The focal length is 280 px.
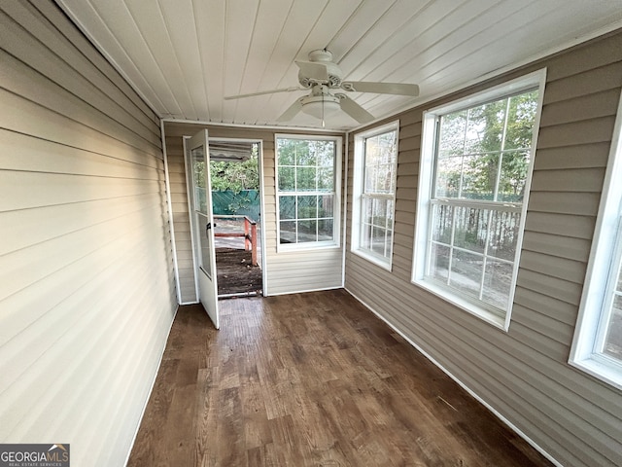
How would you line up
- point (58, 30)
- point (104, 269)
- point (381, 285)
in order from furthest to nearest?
point (381, 285)
point (104, 269)
point (58, 30)

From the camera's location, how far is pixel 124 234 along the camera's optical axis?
5.88ft

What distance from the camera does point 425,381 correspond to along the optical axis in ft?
7.20

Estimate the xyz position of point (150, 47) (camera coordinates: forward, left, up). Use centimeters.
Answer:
(151, 88, 101)

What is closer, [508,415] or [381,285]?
[508,415]

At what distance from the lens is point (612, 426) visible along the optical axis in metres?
1.31

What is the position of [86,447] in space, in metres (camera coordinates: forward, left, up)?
(1.14, 0.92, -0.87)

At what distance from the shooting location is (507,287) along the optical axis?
1880mm

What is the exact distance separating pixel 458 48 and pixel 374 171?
1.89 m

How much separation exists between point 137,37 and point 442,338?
2872 mm

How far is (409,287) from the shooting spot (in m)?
2.70

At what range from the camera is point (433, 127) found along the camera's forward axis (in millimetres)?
2408

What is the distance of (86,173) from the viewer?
1.30 m

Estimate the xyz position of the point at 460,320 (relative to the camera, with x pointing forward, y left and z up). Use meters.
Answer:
(2.14, -1.15, -0.67)

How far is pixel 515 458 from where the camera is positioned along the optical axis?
159 cm

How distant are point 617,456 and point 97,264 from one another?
2.64 meters

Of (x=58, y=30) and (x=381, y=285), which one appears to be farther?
(x=381, y=285)

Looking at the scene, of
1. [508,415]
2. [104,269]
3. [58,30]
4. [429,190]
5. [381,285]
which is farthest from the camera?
[381,285]

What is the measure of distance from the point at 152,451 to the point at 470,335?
2.22m

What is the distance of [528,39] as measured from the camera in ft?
4.60

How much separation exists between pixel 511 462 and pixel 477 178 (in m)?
1.77

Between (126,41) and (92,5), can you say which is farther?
(126,41)

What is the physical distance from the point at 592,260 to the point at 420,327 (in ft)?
4.85
